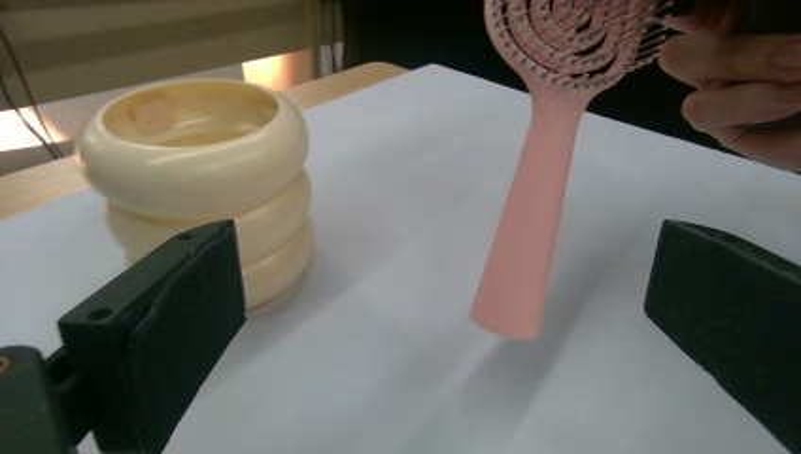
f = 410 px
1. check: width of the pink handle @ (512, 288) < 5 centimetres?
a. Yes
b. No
a
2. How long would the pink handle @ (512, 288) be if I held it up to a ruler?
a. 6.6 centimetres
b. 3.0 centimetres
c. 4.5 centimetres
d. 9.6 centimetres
d
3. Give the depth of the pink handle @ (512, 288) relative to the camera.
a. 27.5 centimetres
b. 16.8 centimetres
b
